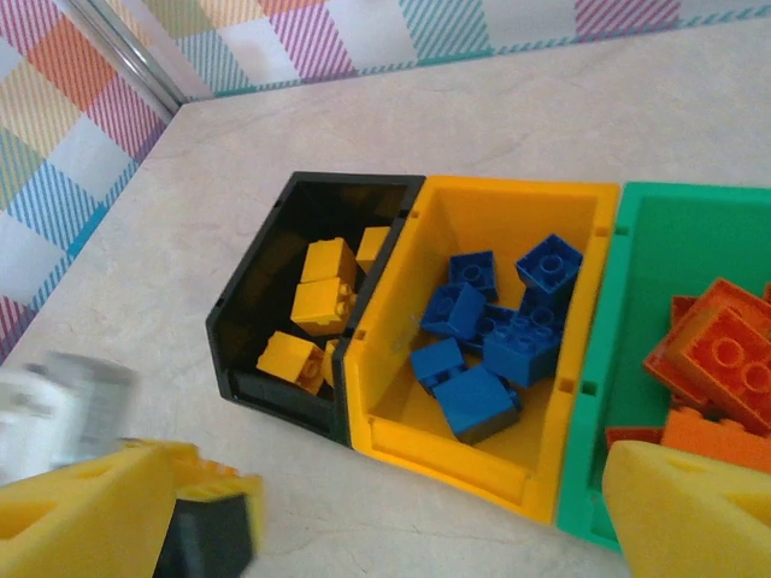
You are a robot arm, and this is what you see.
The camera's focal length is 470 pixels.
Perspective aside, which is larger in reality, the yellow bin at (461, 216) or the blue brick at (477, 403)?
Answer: yellow bin
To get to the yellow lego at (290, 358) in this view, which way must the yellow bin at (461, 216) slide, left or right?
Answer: left
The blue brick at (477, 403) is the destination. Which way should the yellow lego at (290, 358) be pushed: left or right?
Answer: right
